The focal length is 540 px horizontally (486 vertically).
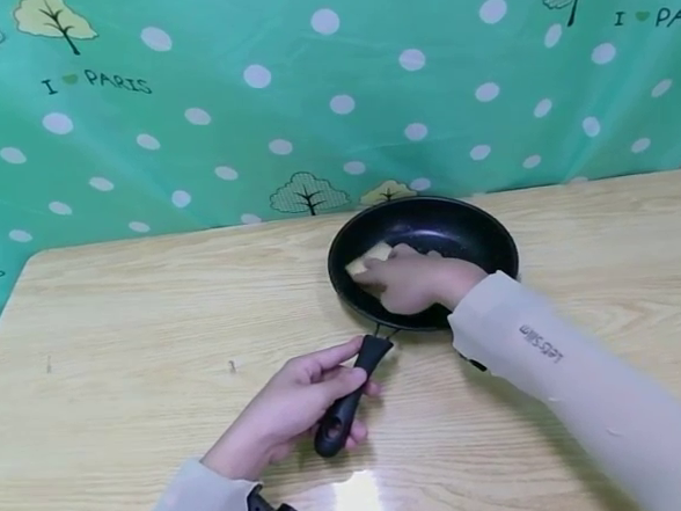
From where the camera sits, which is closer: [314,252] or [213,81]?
[213,81]

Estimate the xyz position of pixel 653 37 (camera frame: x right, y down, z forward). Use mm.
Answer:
(334, -258, 555)

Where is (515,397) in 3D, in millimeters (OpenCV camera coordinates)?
(171, 152, 531)

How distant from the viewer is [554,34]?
0.540 m

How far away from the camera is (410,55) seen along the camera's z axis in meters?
0.528

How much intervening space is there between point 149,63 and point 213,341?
1.094 feet

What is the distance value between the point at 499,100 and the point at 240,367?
0.436 metres

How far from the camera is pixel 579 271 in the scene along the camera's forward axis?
62.1 centimetres

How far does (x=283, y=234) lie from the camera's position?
727 millimetres

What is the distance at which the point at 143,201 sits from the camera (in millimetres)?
702

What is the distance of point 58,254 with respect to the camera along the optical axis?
29.85 inches

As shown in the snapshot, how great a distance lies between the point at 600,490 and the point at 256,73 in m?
0.523

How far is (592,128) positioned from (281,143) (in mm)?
390

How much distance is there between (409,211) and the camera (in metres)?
0.675

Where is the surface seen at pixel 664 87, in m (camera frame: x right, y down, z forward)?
(0.375, -0.215, 0.603)

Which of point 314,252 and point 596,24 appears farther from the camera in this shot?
point 314,252

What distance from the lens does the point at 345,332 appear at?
0.608 meters

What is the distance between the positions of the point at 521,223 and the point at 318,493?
418 mm

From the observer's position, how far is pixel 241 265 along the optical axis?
27.42 inches

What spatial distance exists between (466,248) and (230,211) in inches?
12.44
